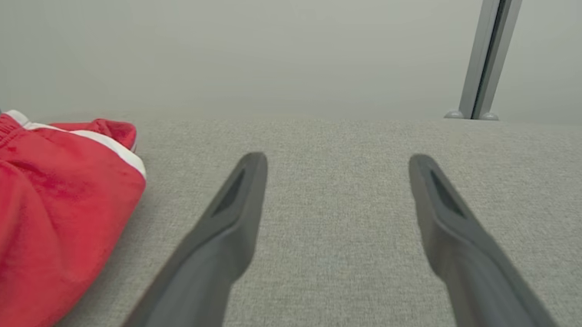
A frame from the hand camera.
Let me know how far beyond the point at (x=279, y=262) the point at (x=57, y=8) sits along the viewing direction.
0.482 metres
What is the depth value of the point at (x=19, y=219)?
0.210 metres
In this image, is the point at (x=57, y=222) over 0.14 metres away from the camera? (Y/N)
Y
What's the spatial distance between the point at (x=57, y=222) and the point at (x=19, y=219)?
0.019 metres
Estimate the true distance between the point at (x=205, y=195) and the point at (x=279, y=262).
0.092 metres
